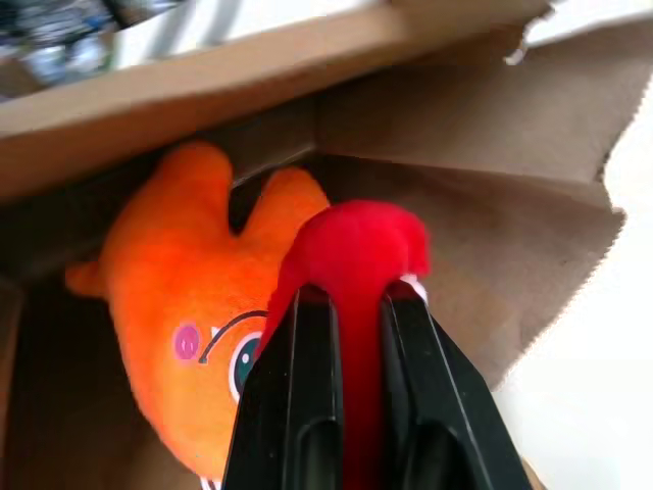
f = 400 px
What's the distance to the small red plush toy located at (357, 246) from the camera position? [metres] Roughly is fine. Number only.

0.09

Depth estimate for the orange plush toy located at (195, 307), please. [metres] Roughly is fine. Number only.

0.14

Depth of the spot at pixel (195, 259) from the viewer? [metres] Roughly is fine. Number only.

0.16

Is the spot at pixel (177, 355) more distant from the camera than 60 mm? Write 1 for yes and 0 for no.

1

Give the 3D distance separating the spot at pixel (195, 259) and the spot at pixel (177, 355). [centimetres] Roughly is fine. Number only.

4

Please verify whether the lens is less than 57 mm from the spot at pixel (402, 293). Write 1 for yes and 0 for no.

0

